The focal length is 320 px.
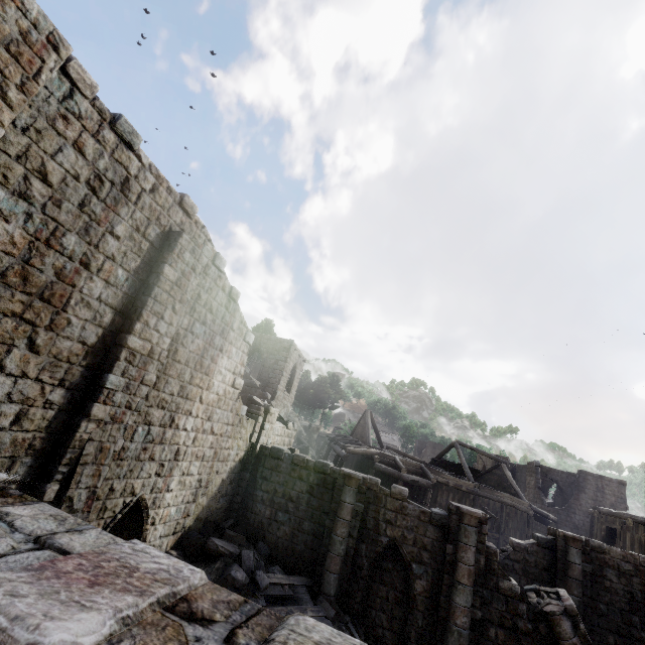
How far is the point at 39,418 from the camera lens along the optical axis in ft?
21.2

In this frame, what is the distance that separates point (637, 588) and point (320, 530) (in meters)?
14.4

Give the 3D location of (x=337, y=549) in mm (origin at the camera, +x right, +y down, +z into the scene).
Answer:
(573, 8919, 12656)

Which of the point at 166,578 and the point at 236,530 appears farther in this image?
the point at 236,530

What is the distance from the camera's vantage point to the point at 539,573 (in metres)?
15.2

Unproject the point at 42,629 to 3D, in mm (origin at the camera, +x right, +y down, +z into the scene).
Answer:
(-915, 1004, 1055)

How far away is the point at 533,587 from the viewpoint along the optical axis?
476 inches

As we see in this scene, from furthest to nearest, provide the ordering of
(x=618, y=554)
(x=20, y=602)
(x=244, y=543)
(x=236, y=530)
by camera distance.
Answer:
(x=618, y=554)
(x=236, y=530)
(x=244, y=543)
(x=20, y=602)

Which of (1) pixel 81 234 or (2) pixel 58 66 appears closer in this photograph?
(2) pixel 58 66

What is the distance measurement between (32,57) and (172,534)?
12822mm

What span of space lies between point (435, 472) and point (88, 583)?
96.4 ft

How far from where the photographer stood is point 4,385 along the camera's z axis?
5832 mm

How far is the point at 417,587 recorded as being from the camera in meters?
12.1

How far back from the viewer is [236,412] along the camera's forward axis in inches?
535

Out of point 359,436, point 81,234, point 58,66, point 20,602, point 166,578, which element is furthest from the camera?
point 359,436

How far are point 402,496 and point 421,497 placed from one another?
49.2 ft

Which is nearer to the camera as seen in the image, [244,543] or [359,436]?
[244,543]

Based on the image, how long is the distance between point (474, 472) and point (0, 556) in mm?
40022

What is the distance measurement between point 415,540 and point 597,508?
19.2m

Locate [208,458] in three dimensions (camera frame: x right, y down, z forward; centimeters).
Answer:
(-432, 512, 1219)

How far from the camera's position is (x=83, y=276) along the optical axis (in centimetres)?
679

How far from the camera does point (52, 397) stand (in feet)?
21.7

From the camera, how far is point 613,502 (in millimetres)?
30375
